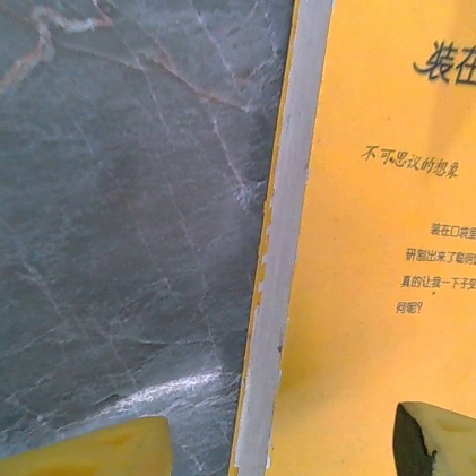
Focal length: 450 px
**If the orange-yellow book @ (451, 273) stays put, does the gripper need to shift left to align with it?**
No

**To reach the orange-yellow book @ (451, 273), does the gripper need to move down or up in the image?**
up

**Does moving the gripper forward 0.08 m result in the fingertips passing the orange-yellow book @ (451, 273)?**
Yes

